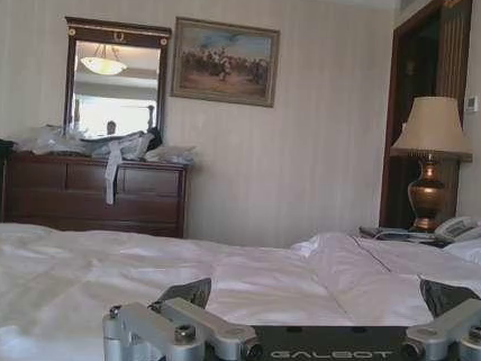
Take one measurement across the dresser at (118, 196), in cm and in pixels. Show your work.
Physical size ≈ 116.4 cm
Edges: (3, 188), (186, 201)
Size in pixels = √((186 − 3)² + (201 − 188)²) = 183 px
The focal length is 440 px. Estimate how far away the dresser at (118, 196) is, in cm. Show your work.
Depth = focal length × physical size / size in pixels = 440 × 116.4 / 183 = 279.9 cm
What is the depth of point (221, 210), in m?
3.55
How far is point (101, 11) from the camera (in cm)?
333.3
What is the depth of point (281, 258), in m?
1.46
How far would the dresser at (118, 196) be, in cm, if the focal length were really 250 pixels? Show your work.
Depth = focal length × physical size / size in pixels = 250 × 116.4 / 183 = 159.0 cm
